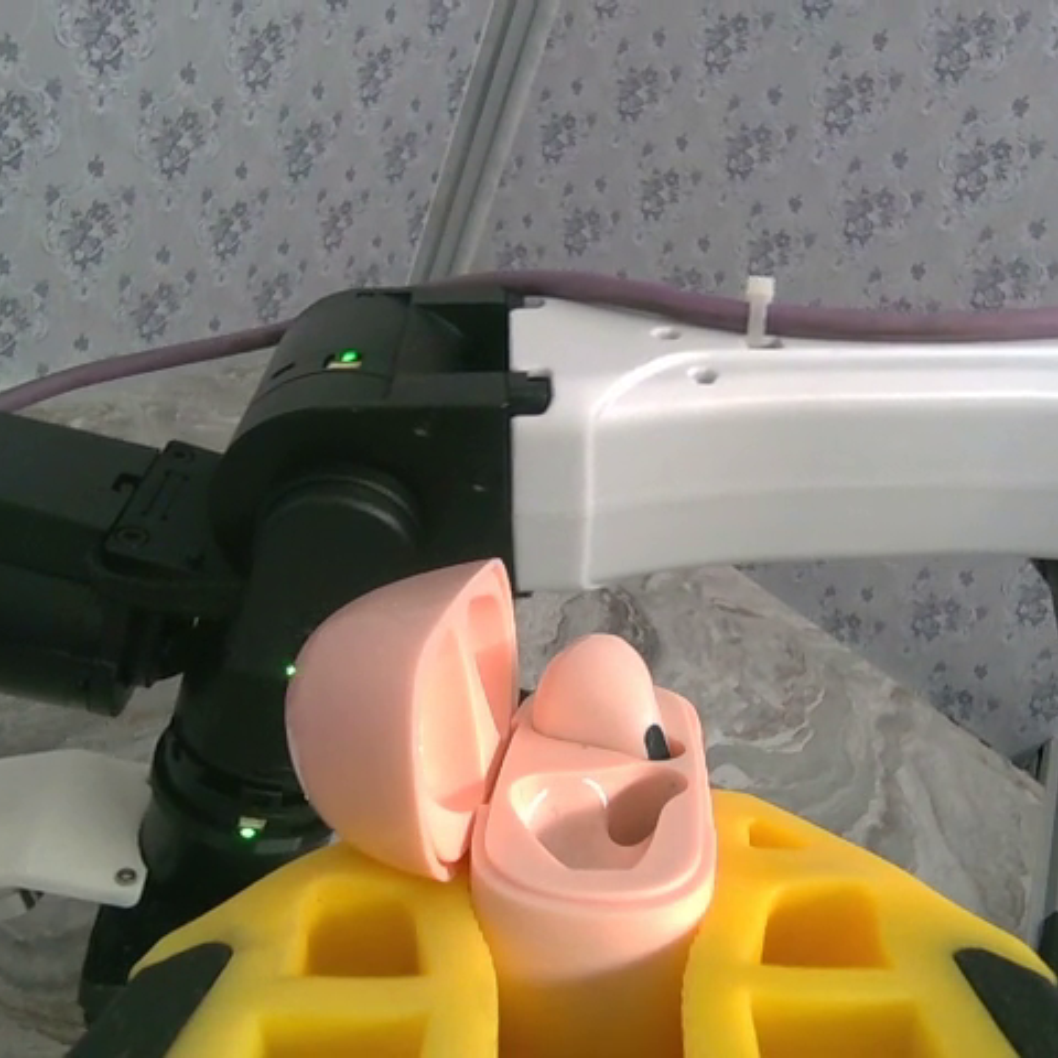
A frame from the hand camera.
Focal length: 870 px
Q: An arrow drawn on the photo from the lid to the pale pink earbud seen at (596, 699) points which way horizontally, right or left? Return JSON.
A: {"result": "right"}
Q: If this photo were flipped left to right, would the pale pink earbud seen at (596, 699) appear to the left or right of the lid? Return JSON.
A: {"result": "left"}
